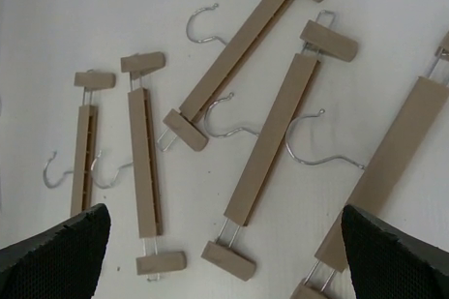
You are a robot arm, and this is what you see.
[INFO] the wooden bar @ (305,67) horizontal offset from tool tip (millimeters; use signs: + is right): 77
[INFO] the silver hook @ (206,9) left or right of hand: left
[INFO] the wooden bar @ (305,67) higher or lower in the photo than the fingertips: higher
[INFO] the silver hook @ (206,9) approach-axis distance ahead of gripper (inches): 14.2
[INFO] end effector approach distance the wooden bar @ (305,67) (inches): 9.3
